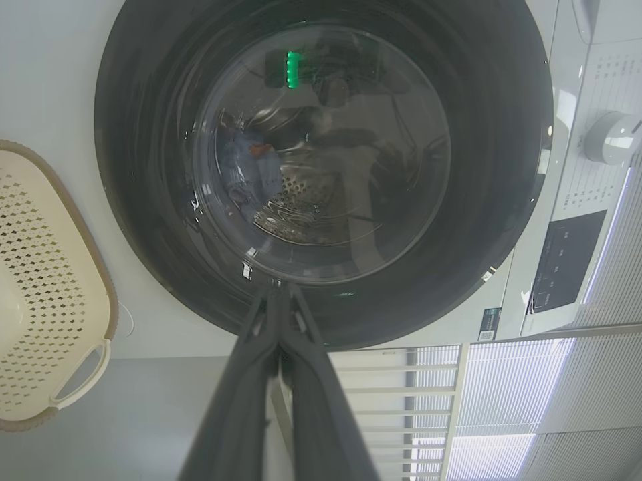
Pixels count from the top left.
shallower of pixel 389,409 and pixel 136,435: pixel 136,435
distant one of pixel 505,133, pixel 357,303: pixel 357,303
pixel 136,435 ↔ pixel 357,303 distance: 0.587 m
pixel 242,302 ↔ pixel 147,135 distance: 0.225 m
